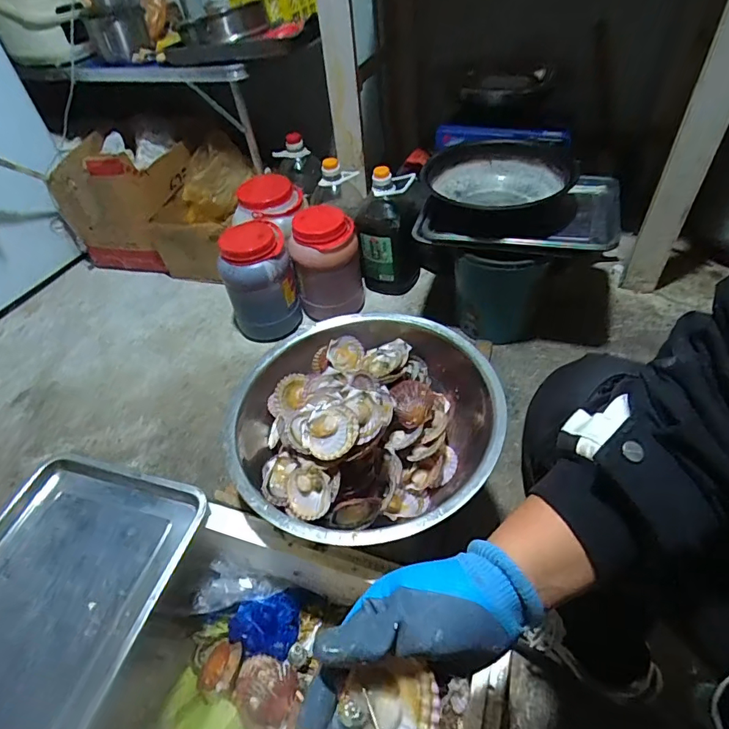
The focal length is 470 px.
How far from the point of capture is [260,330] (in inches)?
50.03

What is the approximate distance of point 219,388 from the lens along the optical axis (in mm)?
1215

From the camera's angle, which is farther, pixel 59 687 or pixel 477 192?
pixel 477 192

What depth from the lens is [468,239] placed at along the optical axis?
99.3cm

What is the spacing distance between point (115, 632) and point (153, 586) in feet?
0.199

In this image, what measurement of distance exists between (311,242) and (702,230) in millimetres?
1050

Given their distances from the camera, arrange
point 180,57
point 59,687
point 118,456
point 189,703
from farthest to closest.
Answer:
point 180,57
point 118,456
point 189,703
point 59,687

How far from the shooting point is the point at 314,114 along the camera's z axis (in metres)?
1.353

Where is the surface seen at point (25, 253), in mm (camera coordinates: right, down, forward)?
(-1063, -347, 1499)

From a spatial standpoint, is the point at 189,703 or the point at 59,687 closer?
the point at 59,687

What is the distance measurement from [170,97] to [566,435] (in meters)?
1.495

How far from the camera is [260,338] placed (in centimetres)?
129.4

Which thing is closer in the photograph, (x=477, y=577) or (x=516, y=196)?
(x=477, y=577)

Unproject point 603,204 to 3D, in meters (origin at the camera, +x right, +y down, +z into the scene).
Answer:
(0.537, -0.360, 1.059)

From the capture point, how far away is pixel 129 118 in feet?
5.119

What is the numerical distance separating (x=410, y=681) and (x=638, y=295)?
4.020ft

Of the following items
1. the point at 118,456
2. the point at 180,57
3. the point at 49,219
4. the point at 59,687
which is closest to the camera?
the point at 59,687

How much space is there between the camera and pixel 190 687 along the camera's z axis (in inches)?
25.24

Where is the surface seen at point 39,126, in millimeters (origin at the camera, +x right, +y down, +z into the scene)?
(-1013, -743, 1490)

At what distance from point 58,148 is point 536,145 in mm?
1493

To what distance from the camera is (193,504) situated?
0.652 meters

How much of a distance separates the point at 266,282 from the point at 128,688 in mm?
826

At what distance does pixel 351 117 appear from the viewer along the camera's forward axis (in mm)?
1399
